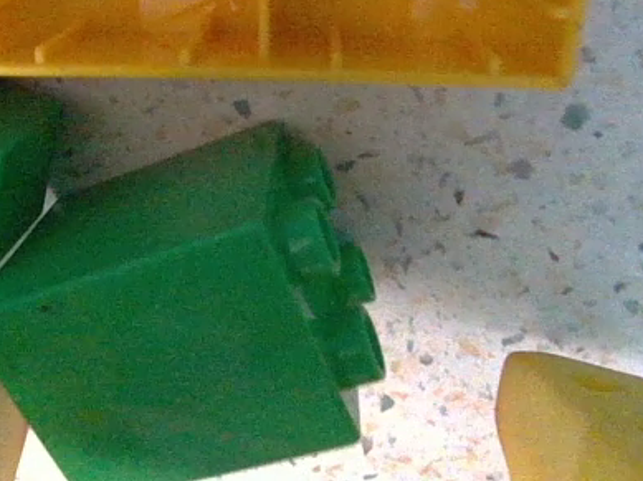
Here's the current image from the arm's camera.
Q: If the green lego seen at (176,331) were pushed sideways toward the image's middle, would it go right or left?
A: right
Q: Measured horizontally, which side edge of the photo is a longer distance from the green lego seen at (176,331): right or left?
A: right
